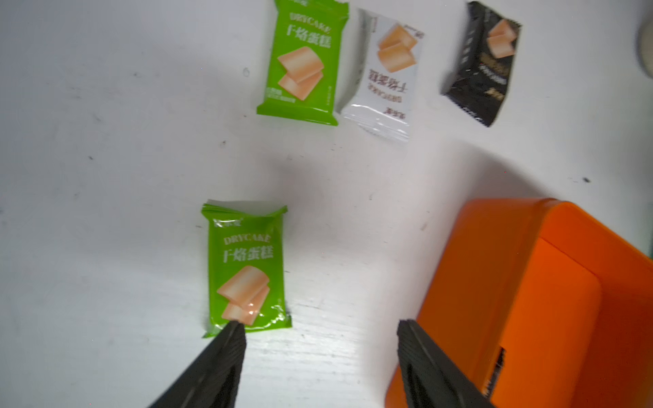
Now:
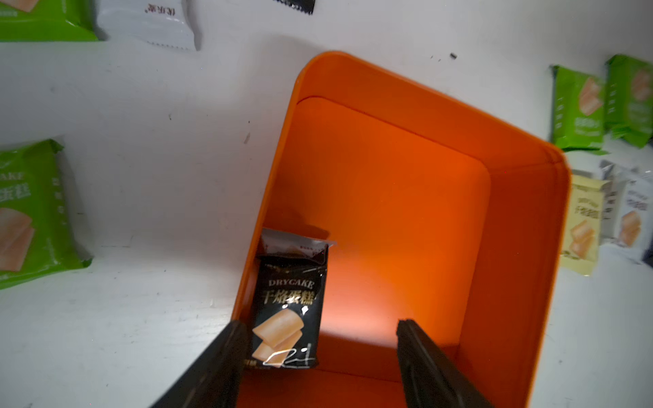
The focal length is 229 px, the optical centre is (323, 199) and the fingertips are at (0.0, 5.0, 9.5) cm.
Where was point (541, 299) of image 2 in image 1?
out of view
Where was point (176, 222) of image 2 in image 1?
[358, 291]
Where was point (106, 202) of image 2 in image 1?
[309, 265]
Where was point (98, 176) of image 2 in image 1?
[306, 241]
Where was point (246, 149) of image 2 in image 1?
[422, 235]
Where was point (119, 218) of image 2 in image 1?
[316, 281]
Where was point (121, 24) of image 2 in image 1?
[358, 117]
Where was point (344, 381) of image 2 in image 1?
out of view
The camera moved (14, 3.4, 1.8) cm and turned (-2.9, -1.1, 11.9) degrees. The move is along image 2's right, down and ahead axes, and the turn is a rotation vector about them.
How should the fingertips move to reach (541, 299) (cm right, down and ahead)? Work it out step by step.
In image 1: out of view, so can't triangulate
Depth ≈ 14.5 cm
Right of the camera ≈ 13.9 cm
Down from the camera ≈ 5.9 cm
From the fingertips = (right, down, depth) - fingertips = (13.9, 5.9, 14.5) - (0.0, 5.0, 9.5) = (13.9, 0.9, 5.0) cm
If I closed now, would that point be between the fingertips? no
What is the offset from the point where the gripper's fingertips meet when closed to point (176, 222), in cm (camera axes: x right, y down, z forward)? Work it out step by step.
In image 1: (358, 291)
Lens distortion: small
Without the rotation = (358, 291) rotated by (2.9, 1.1, -11.9) degrees = (379, 269)
Parallax in x = 379 - 176 = 203 px
Pixels from centre = 379 - 323 = 56 px
Depth = (focal length × move right - pixels from centre × move ahead) / parallax = (229 × 14 - 56 × 1.8) / 203 = (3206 - 100.8) / 203 = 3105.2 / 203 = 15.3 cm
Right of the camera = (x - centre x) × depth / focal length = (176 - 323) × 15.3 / 229 = -9.8 cm
Down from the camera = (y - centre y) × depth / focal length = (222 - 199) × 15.3 / 229 = 1.5 cm
From the fingertips = (right, down, depth) - fingertips = (-9.8, 1.5, 15.3) - (0.0, 5.0, 9.5) = (-9.8, -3.5, 5.8) cm
If I closed now, would that point be between the fingertips? no
